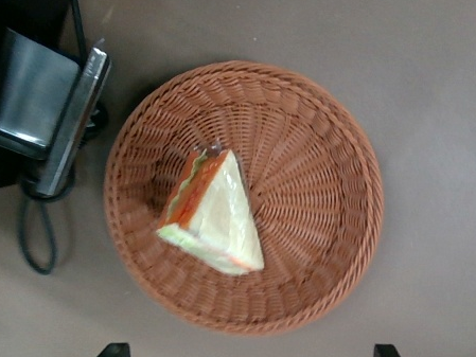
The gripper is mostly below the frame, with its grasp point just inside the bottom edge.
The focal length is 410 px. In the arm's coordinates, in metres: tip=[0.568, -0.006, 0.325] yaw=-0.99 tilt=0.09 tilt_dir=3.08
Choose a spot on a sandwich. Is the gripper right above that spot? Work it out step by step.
Sandwich: pixel (213, 214)
Going straight down, the gripper lands at: (287, 201)
Offset right in the picture: about -0.066 m
Offset up in the picture: about 0.004 m
Picture right, in the arm's axes = (cos(yaw), sin(yaw)) = (cos(-0.99), sin(-0.99)) = (0.549, -0.836)
Picture up, in the arm's axes = (-sin(yaw), cos(yaw)) = (0.836, 0.549)
Move = offset right * picture right + offset up * picture up = -0.066 * (0.549, -0.836) + 0.004 * (0.836, 0.549) = (-0.033, 0.057) m
New position = tip + move = (0.568, -0.006) + (-0.033, 0.057) = (0.535, 0.051) m
Distance to move = sqrt((-0.033)^2 + 0.057^2) = 0.066 m
Lined up (within 0.02 m)? 0.066 >= 0.02, so no
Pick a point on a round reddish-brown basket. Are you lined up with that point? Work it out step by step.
Round reddish-brown basket: pixel (315, 265)
Going straight down, the gripper lands at: (287, 201)
Offset right in the picture: about 0.031 m
Offset up in the picture: about -0.078 m
Picture right, in the arm's axes = (cos(yaw), sin(yaw)) = (cos(-0.99), sin(-0.99)) = (0.549, -0.836)
Picture up, in the arm's axes = (-sin(yaw), cos(yaw)) = (0.836, 0.549)
Move = offset right * picture right + offset up * picture up = 0.031 * (0.549, -0.836) + (-0.078) * (0.836, 0.549) = (-0.048, -0.069) m
New position = tip + move = (0.568, -0.006) + (-0.048, -0.069) = (0.520, -0.075) m
Distance to move = sqrt((-0.048)^2 + (-0.069)^2) = 0.084 m
Lined up (within 0.02 m)? 0.084 >= 0.02, so no
